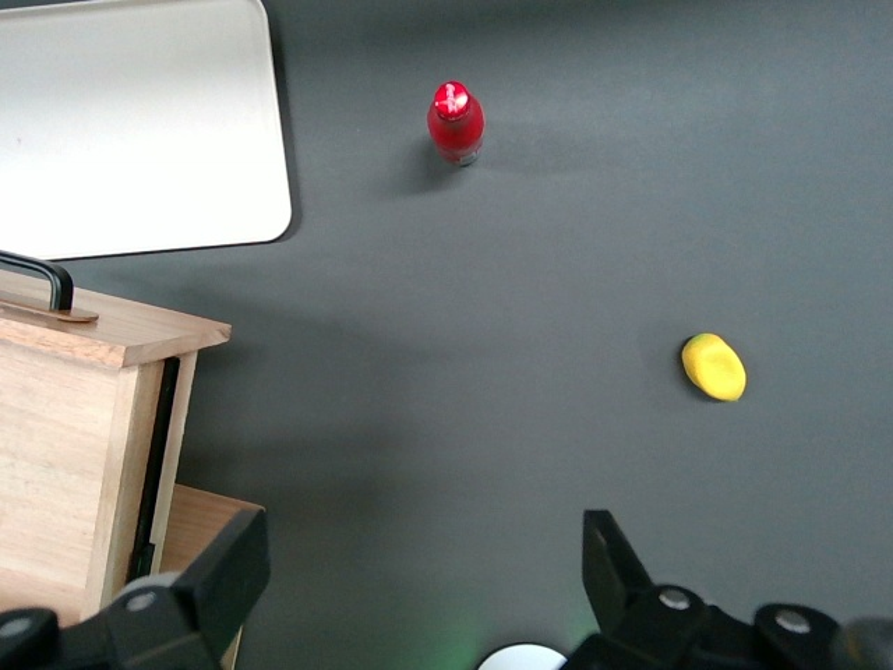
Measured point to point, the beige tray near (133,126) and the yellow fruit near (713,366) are 0.711m apart.
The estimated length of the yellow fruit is 0.083m.
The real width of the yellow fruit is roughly 0.056m.
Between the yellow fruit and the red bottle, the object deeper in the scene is the yellow fruit.
